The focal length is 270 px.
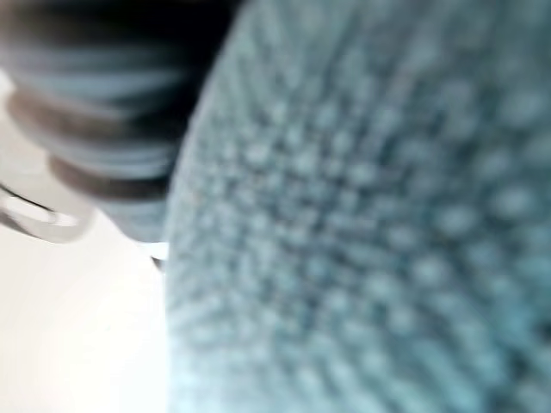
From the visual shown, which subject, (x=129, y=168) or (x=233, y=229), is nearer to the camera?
(x=233, y=229)

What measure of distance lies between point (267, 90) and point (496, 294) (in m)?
0.038

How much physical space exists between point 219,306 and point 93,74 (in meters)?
0.046

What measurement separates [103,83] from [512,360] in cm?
7.2

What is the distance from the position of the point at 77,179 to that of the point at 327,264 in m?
0.086

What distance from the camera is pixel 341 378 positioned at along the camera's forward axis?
0.113 feet

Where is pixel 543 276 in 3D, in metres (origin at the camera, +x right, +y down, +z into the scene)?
(0.028, 0.006, 0.027)

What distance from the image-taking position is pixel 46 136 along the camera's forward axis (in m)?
0.067

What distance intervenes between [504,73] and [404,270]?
0.078ft

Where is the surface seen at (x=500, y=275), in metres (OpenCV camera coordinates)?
(0.025, 0.006, 0.028)

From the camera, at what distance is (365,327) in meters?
0.034

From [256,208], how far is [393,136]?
20mm

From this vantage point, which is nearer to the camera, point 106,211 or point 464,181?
point 464,181

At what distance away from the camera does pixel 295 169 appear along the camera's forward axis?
0.127 ft

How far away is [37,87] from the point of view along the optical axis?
0.170 ft

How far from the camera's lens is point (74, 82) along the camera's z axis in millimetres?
50

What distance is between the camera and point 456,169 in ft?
0.101

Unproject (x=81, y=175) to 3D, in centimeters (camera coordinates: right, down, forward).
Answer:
(-5.7, -1.4, 8.4)

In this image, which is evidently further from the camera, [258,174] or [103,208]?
[103,208]

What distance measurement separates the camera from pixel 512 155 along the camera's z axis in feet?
0.092

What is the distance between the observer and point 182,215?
0.049 meters
